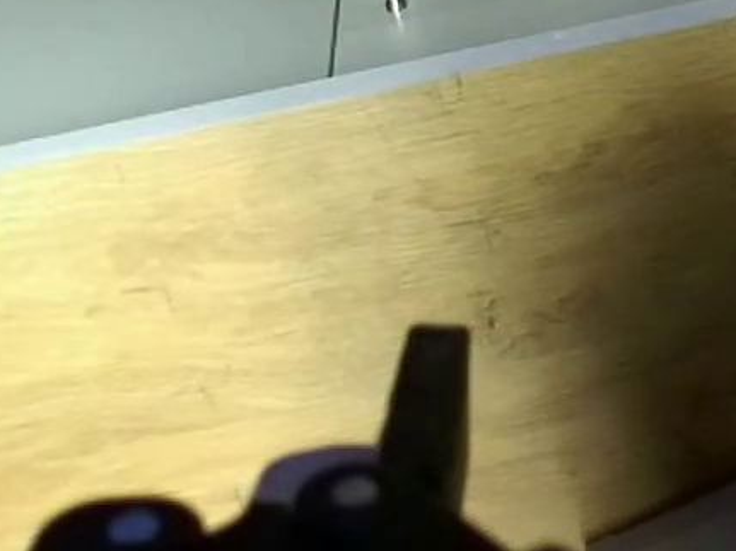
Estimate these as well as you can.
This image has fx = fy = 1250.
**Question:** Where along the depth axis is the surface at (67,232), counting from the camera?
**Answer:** about 54.0 centimetres

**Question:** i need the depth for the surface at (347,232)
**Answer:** about 54.2 centimetres

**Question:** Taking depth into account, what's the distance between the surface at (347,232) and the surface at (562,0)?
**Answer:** about 16.4 centimetres

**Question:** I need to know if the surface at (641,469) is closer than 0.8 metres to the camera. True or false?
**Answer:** true

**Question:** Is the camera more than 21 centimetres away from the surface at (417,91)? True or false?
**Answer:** true

